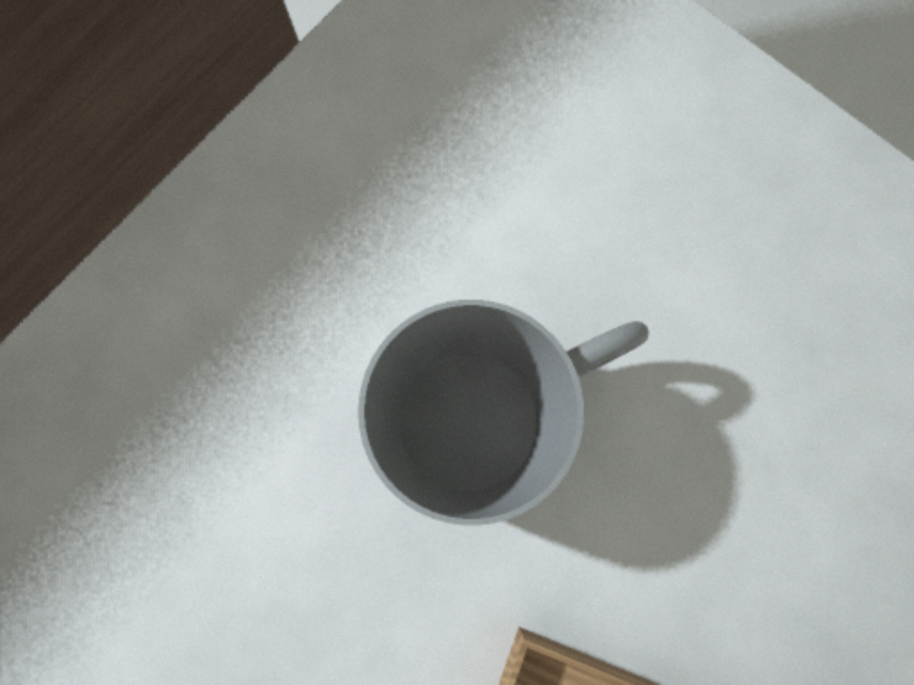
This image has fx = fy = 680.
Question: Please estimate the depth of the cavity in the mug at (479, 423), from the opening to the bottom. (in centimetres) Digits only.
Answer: 7

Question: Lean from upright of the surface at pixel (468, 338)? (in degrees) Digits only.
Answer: 8

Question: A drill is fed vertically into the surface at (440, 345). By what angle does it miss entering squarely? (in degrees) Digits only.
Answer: 82

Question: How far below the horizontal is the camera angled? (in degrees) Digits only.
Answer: 80

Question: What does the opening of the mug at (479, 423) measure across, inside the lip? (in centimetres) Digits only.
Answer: 8

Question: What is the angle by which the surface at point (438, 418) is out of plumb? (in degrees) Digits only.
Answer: 90

